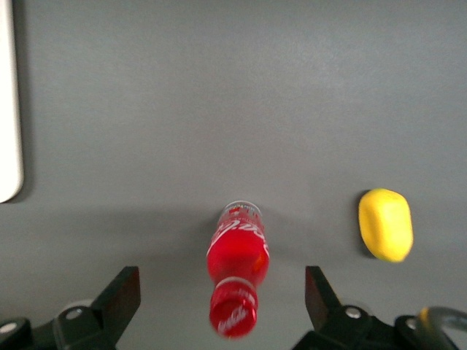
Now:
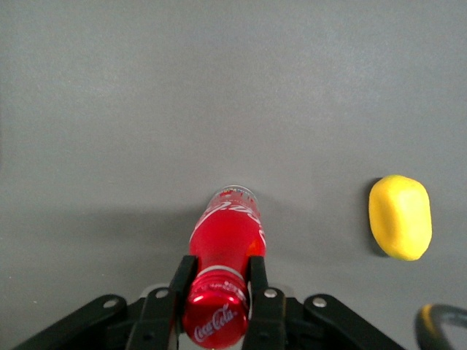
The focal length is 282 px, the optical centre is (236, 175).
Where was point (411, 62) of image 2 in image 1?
[393, 89]
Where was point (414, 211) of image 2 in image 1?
[396, 220]
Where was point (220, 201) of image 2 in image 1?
[230, 219]
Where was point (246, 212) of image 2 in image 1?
[252, 230]
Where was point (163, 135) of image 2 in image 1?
[177, 157]
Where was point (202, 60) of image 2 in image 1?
[211, 91]
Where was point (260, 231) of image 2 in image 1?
[264, 245]
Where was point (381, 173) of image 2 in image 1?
[369, 186]
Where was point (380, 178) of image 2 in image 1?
[368, 190]
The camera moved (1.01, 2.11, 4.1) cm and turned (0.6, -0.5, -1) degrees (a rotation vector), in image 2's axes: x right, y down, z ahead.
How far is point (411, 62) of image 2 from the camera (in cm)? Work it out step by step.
In image 1: (393, 89)
Lens distortion: small
With the camera's turn undone = (393, 89) rotated by (-0.6, 0.5, 1) degrees = (397, 95)
Shift in y = 95 − 62 = 33 px
Pixels from centre = 95 − 175 = -80 px
Depth = (focal length × move down − pixels from centre × move ahead) / shift = (282 × 2.11 − (-80) × 4.1) / 33 = (595.02 − (-328)) / 33 = 923.02 / 33 = 28.0 cm
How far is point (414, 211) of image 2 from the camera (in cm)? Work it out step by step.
In image 1: (396, 220)
Lens distortion: small
With the camera's turn undone = (396, 220) rotated by (-0.6, 0.5, 1) degrees = (399, 226)
Shift in x = 399 − 414 = -15 px
Pixels from centre = 399 − 236 = 163 px
Depth = (focal length × move right − pixels from centre × move ahead) / shift = (282 × 1.01 − 163 × 4.1) / (-15) = (284.82 − 668.3) / (-15) = -383.48 / (-15) = 25.6 cm
